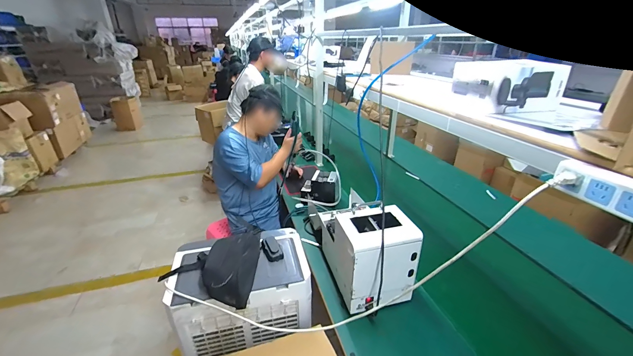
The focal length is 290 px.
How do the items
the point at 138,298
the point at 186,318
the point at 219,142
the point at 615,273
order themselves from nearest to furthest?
the point at 186,318
the point at 615,273
the point at 219,142
the point at 138,298

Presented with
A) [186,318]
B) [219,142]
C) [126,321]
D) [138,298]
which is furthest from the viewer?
[138,298]

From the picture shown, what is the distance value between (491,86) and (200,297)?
980mm

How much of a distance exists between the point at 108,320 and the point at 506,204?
107.52 inches

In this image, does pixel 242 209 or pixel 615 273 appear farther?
pixel 242 209

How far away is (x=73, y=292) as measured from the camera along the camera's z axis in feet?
7.120

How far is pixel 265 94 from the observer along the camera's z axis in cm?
171.0

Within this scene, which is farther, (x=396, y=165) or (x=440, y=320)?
(x=396, y=165)

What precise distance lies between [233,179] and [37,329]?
1.613 metres

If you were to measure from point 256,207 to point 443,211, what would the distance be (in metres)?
1.184

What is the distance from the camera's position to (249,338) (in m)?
0.979

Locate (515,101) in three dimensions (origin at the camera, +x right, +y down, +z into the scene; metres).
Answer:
(0.500, -0.193, 0.722)

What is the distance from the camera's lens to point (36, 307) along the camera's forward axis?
2027mm

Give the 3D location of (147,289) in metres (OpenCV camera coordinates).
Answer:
(-1.312, 0.866, 2.228)

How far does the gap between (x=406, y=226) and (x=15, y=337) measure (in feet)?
8.139

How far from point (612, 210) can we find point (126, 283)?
2.823 metres

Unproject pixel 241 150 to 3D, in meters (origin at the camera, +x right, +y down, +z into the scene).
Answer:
(-0.433, -0.157, 1.649)

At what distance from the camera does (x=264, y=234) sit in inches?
45.28

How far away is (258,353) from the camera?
0.835 meters

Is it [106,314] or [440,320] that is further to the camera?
[106,314]

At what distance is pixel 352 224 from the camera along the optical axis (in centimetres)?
92.6

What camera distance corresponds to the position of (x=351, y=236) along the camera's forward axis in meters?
0.873

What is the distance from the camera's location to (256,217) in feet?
5.887
